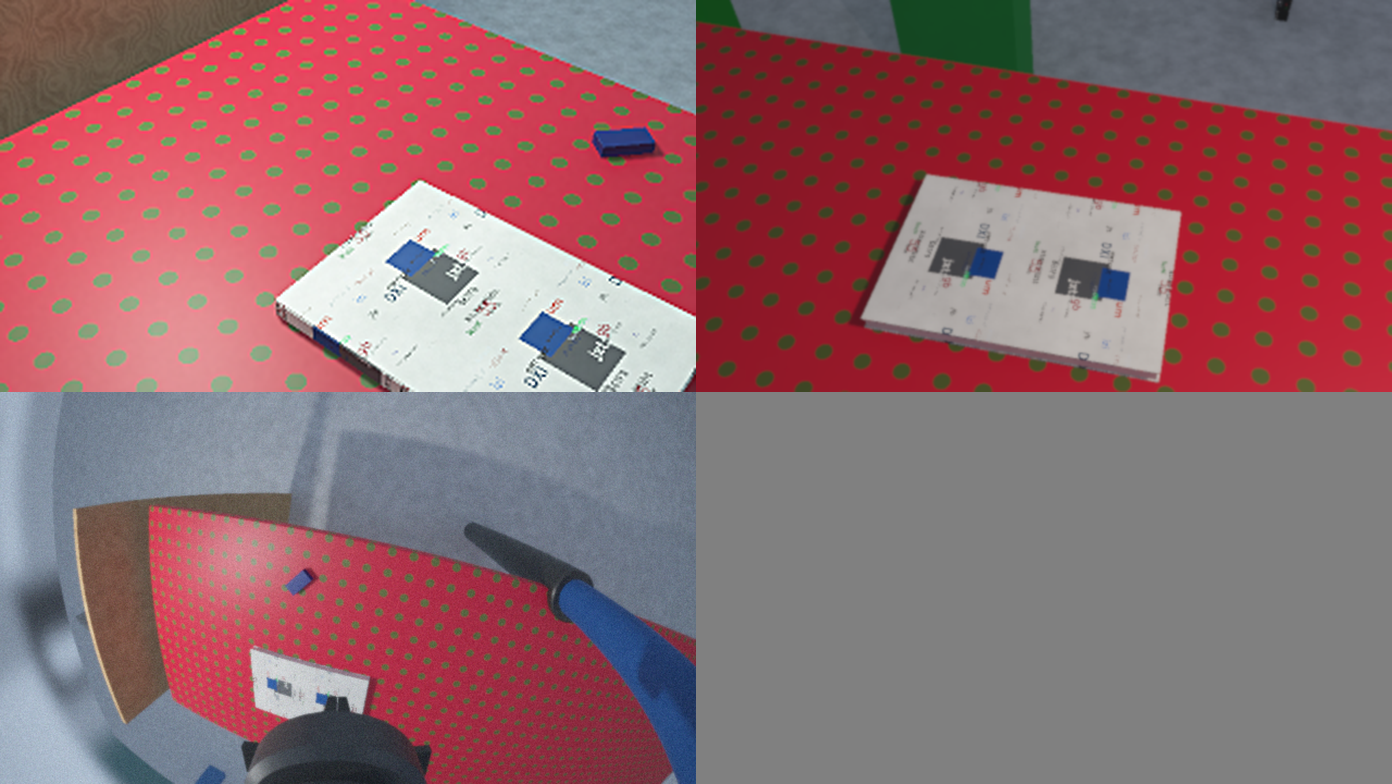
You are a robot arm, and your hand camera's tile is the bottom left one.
farther target (the spot at (255,662), the spot at (605,586)):
The spot at (605,586).
distance between the book located at (301,685) and the block located at (299,582):
214 mm.
the block located at (299,582) depth value:
459 mm.
the spot at (504,616)-to-book located at (301,685) depth gap:
124 mm.
